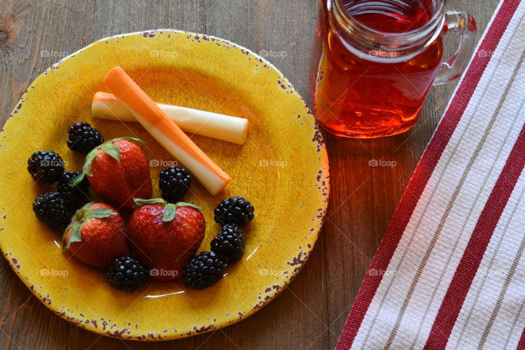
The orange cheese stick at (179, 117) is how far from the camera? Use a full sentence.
The orange cheese stick at (179, 117) has a depth from the camera of 57 cm.
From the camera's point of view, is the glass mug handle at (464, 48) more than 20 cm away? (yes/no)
Yes
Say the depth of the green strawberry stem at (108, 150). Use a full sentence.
In this image, the depth of the green strawberry stem at (108, 150) is roughly 52 cm.
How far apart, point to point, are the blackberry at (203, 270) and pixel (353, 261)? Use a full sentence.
The actual distance between the blackberry at (203, 270) and pixel (353, 261) is close to 12 cm.
